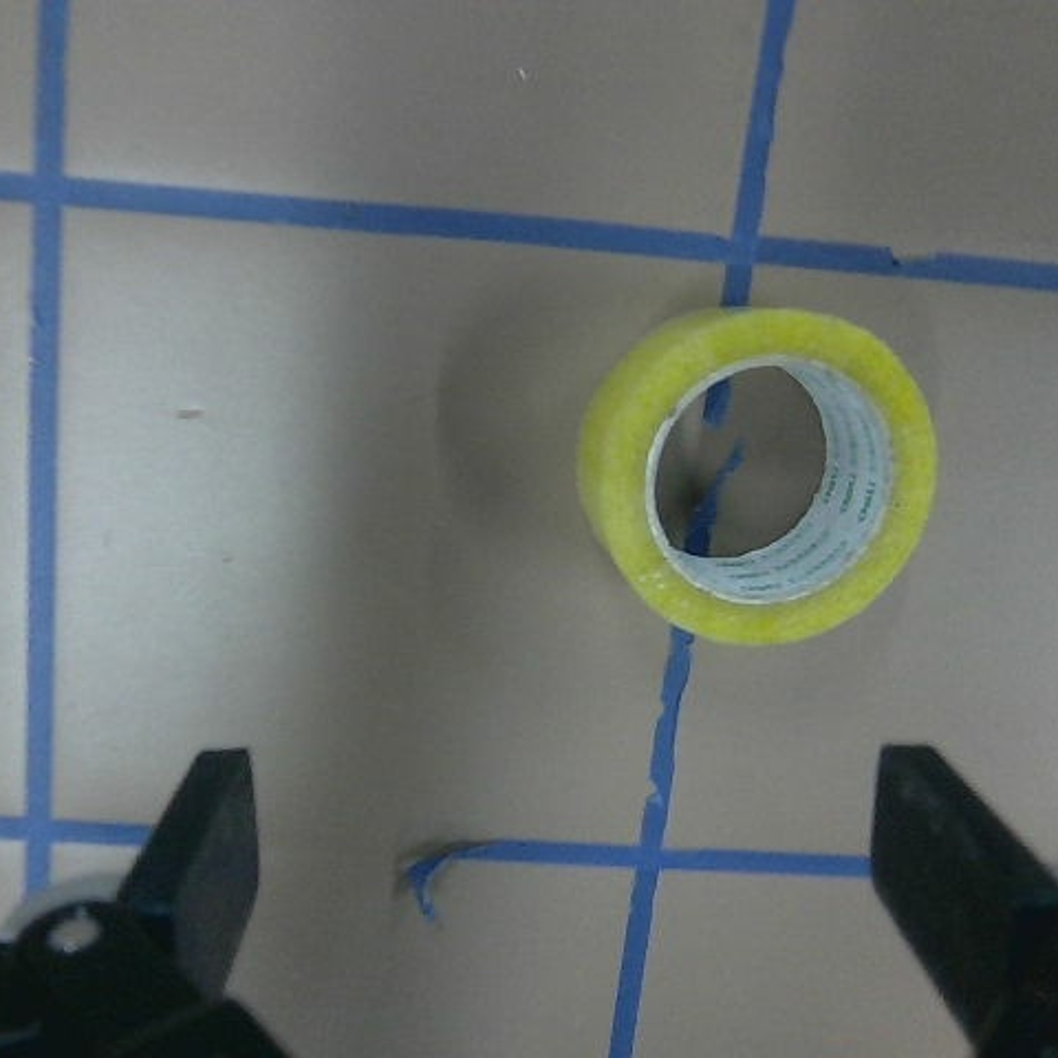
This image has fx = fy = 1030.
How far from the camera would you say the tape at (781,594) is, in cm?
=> 37 centimeters
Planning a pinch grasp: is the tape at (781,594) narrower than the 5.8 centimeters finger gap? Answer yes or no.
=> No
